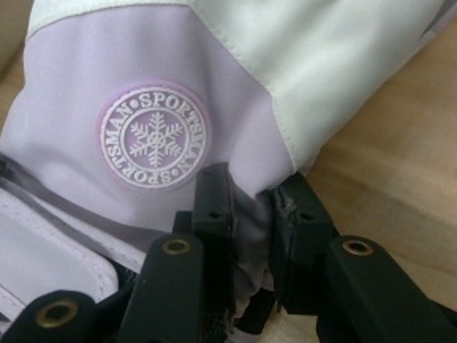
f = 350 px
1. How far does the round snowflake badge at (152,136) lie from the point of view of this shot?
3.3in or so.
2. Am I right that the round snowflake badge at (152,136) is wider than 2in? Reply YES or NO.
NO
